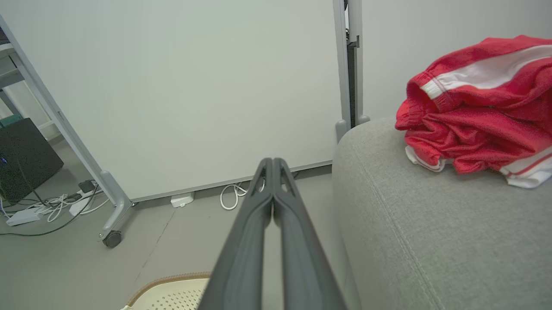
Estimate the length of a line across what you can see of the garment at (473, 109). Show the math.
Physical size ≈ 14.4 cm
Opposite edges: (473, 45), (473, 172)
Size in pixels = 172 - 45 = 127 px
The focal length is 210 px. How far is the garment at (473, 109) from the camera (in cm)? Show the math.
Depth = focal length × physical size / size in pixels = 210 × 14.4 / 127 = 23.8 cm
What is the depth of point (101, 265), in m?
0.749
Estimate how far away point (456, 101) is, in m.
0.241
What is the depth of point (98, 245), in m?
0.843
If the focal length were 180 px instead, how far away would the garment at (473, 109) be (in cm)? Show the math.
Depth = focal length × physical size / size in pixels = 180 × 14.4 / 127 = 20.4 cm
